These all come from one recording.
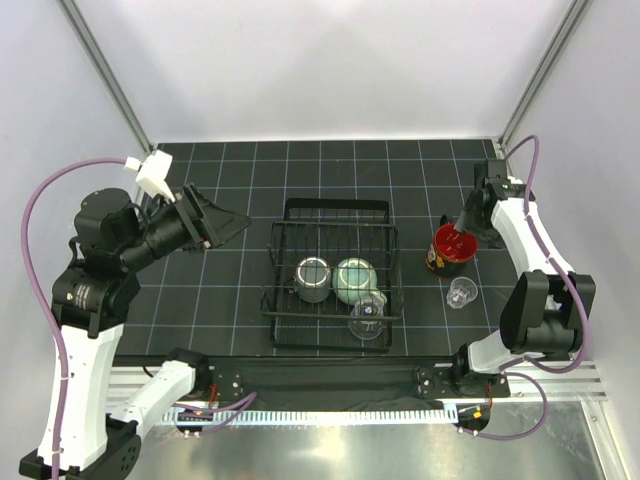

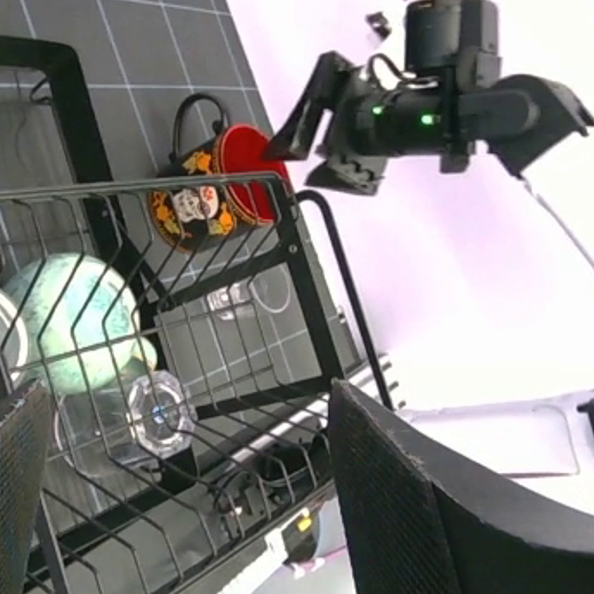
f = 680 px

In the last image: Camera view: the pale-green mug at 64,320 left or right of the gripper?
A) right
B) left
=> B
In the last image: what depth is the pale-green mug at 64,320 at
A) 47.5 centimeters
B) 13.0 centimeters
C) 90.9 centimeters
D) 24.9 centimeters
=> A
